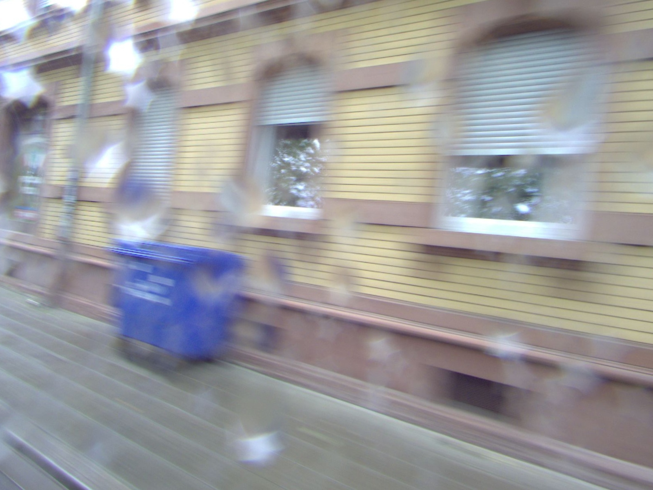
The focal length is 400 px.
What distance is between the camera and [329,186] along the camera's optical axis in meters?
4.46

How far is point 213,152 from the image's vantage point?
5.30 meters

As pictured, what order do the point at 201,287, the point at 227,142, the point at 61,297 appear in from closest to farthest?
1. the point at 201,287
2. the point at 227,142
3. the point at 61,297

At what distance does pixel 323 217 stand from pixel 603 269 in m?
2.56

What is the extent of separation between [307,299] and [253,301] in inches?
29.3

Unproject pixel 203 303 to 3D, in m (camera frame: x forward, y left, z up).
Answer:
(4.12, 1.29, -0.58)

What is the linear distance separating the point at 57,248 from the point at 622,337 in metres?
7.87

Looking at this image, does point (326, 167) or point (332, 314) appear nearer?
point (332, 314)

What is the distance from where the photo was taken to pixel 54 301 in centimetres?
652

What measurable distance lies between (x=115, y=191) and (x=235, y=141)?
246 cm

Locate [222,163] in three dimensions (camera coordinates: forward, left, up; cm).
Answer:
(525, 137, 102)

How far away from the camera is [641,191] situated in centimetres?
320

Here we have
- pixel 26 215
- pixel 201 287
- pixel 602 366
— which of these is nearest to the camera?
pixel 602 366

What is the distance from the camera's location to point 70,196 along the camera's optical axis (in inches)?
264

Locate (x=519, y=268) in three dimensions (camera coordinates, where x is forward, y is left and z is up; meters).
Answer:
(3.54, -1.66, -0.20)

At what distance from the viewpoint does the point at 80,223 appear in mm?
6694

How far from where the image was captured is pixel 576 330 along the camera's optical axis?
10.7 feet

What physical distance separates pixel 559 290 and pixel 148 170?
18.7 ft

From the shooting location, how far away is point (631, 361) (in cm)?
305

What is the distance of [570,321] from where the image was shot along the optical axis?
3307 millimetres

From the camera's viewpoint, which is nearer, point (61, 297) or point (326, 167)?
point (326, 167)

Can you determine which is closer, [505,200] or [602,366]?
[602,366]

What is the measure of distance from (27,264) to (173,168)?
3941 millimetres
